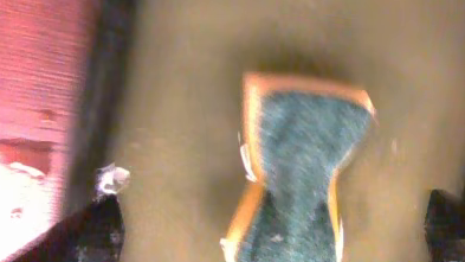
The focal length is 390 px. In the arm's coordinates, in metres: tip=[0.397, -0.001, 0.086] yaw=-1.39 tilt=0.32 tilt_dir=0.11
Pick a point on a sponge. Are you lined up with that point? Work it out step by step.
Sponge: at (308, 115)
Where the gripper would land: (271, 134)
Gap right in the picture ≈ 0.016 m
Gap up in the picture ≈ 0.008 m
Picture right, in the arm's axes = (cos(yaw), sin(yaw)) = (cos(-1.39), sin(-1.39)) = (0.180, -0.984)
Picture up, in the arm's axes = (-sin(yaw), cos(yaw)) = (0.984, 0.180)
Move = gap right · picture right + gap up · picture up = 0.016 · (0.180, -0.984) + 0.008 · (0.984, 0.180) = (0.011, -0.014) m
New position = tip + move = (0.397, -0.001) + (0.011, -0.014) = (0.408, -0.015) m
Length of the move = √(0.011² + (-0.014)²) = 0.018 m
Lined up (within 0.02 m)? 0.018 < 0.02, so yes
